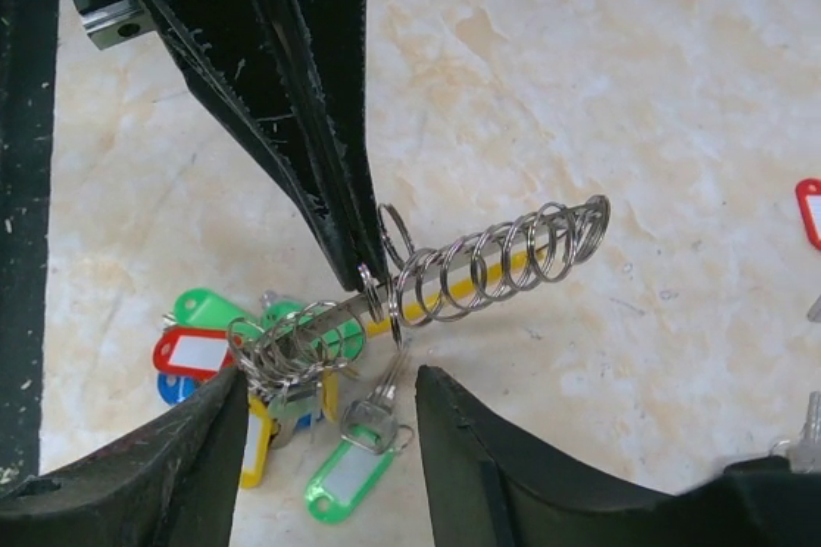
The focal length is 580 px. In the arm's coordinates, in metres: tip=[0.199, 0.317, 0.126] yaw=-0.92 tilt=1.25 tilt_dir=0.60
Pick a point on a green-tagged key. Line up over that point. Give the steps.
Green-tagged key: at (352, 469)
Where the gripper would land: (302, 441)
Gap right in the picture ≈ 0.022 m
Gap up in the picture ≈ -0.012 m
Picture right, in the arm's axes = (cos(yaw), sin(yaw)) = (cos(-0.92), sin(-0.92)) = (0.606, -0.796)
Picture up, in the arm's axes = (-sin(yaw), cos(yaw)) = (0.796, 0.606)
Move = gap right × picture right + gap up × picture up = 0.022 × (0.606, -0.796) + (-0.012) × (0.796, 0.606) = (0.004, -0.025) m
New position = tip + move = (0.199, 0.317) + (0.004, -0.025) = (0.203, 0.292) m
Distance to move = √(0.004² + (-0.025)²) = 0.025 m
Lined up before moving (within 0.02 m)? 0.025 ≥ 0.02, so no
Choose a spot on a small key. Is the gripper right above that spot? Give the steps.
Small key: at (371, 413)
Where the gripper would land: (302, 441)
Gap right in the picture ≈ 0.030 m
Gap up in the picture ≈ 0.013 m
Picture right, in the arm's axes = (cos(yaw), sin(yaw)) = (cos(-0.92), sin(-0.92)) = (0.606, -0.796)
Picture up, in the arm's axes = (-sin(yaw), cos(yaw)) = (0.796, 0.606)
Move = gap right × picture right + gap up × picture up = 0.030 × (0.606, -0.796) + 0.013 × (0.796, 0.606) = (0.029, -0.016) m
New position = tip + move = (0.199, 0.317) + (0.029, -0.016) = (0.228, 0.301) m
Distance to move = √(0.029² + (-0.016)²) = 0.033 m
Lined up (within 0.02 m)? 0.033 ≥ 0.02, so no
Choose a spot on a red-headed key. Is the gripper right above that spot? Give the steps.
Red-headed key: at (809, 187)
Where the gripper would land: (302, 441)
Gap right in the picture ≈ 0.294 m
Gap up in the picture ≈ 0.150 m
Picture right, in the arm's axes = (cos(yaw), sin(yaw)) = (cos(-0.92), sin(-0.92)) = (0.606, -0.796)
Picture up, in the arm's axes = (-sin(yaw), cos(yaw)) = (0.796, 0.606)
Move = gap right × picture right + gap up × picture up = 0.294 × (0.606, -0.796) + 0.150 × (0.796, 0.606) = (0.298, -0.143) m
New position = tip + move = (0.199, 0.317) + (0.298, -0.143) = (0.497, 0.174) m
Distance to move = √(0.298² + (-0.143)²) = 0.331 m
Lined up (within 0.02 m)? 0.331 ≥ 0.02, so no
